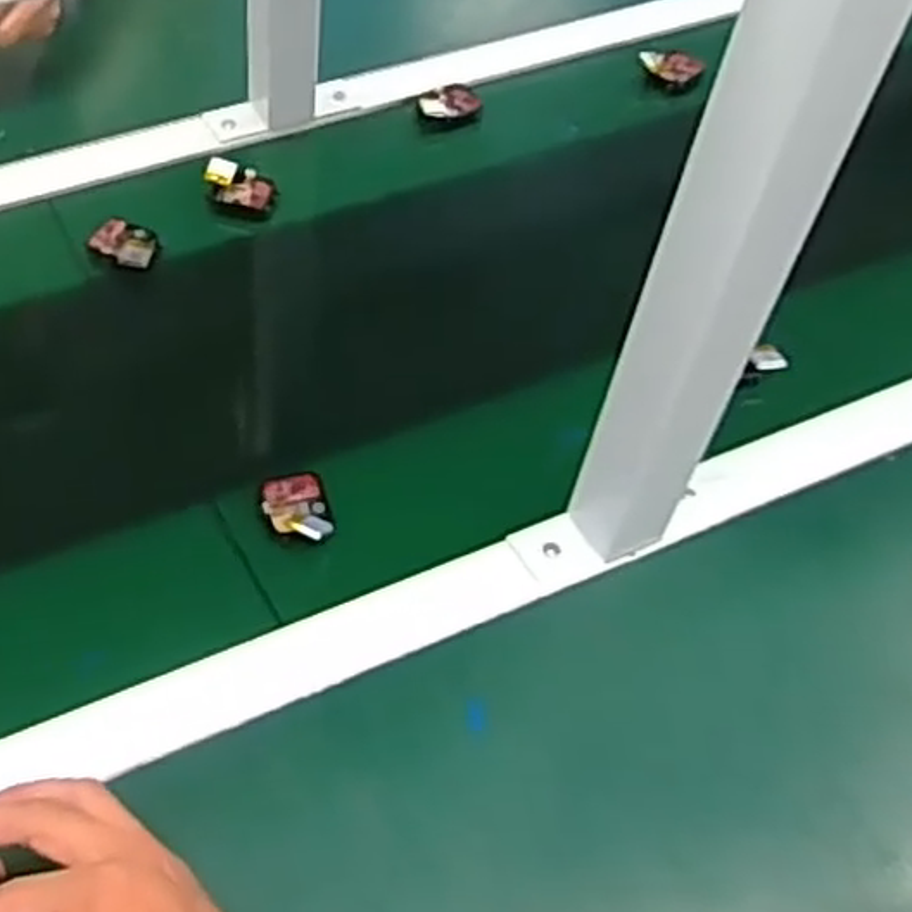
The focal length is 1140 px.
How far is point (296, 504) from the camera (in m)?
0.634
